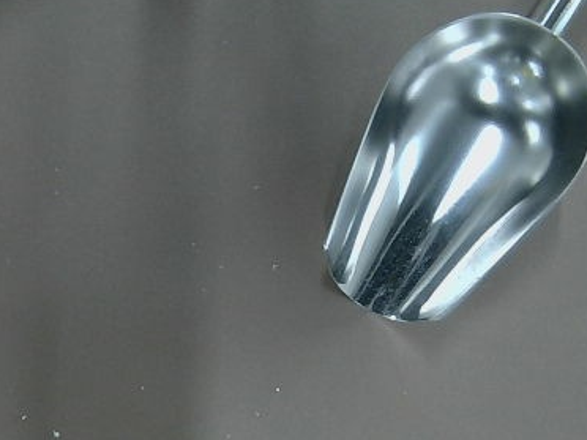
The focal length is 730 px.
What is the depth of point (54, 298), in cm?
38.7
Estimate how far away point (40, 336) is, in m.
0.39
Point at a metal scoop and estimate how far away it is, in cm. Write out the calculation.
Location: (458, 167)
Edge pixels: (387, 80), (576, 175)
Apparent size = sqrt((576 - 387)^2 + (175 - 80)^2) = 212 px
True size: about 9.8 cm
Depth = focal length * true size / apparent size = 730 * 9.8 / 212 = 33.7 cm
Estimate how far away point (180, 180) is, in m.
0.38
